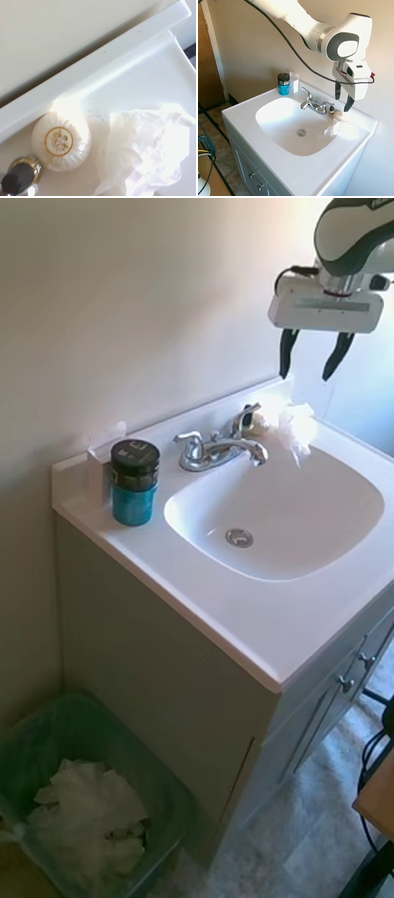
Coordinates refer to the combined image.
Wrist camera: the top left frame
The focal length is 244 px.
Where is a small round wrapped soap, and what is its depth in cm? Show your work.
Location: (61, 141)
Edges: (32, 136), (90, 149)
Apparent size = sqrt((90 - 32)^2 + (149 - 136)^2) = 59 px
Real size ≈ 6.2 cm
Depth = focal length * real size / apparent size = 244 * 6.2 / 59 = 25.6 cm
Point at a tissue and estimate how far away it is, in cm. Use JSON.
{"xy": [146, 151], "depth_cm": 23.7}
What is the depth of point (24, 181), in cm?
21.9
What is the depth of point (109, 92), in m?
0.282
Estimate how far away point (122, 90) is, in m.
0.282
